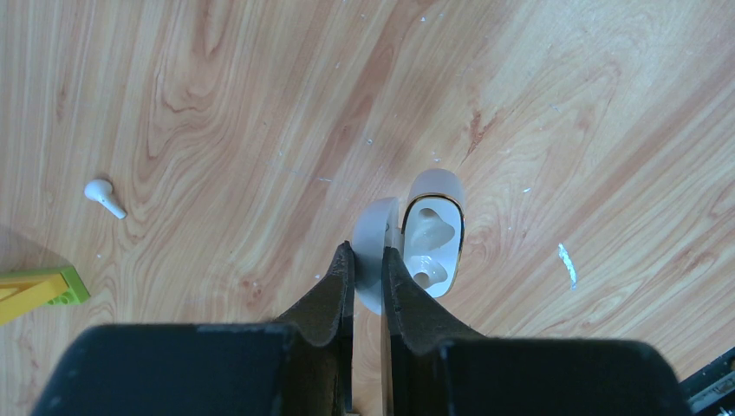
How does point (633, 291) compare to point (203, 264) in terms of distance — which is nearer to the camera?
point (633, 291)

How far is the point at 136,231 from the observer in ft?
0.92

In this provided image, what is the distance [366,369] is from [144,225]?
0.653 feet

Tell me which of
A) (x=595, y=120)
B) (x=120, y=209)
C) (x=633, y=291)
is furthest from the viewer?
(x=120, y=209)

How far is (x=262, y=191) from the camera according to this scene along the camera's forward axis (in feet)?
0.80

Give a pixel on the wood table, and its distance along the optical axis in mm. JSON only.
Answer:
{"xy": [217, 104], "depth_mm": 226}

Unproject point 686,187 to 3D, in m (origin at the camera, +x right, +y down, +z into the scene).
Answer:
(0.163, -0.013, 0.193)

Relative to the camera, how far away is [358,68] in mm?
202

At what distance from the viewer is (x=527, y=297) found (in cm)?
23.7

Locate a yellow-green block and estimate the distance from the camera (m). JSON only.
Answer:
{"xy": [35, 290], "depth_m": 0.282}

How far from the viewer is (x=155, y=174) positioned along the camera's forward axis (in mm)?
255

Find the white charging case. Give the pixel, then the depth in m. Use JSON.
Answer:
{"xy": [432, 238], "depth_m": 0.142}

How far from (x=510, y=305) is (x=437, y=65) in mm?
155

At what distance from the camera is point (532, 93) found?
19.0 cm

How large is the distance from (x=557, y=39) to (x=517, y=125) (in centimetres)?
4.4

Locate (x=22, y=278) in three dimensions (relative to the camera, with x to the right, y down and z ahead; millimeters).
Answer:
(-288, 55, 303)

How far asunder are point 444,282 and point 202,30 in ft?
0.62

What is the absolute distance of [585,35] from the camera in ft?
0.57

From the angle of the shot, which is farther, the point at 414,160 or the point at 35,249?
the point at 35,249

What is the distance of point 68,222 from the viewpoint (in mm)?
289
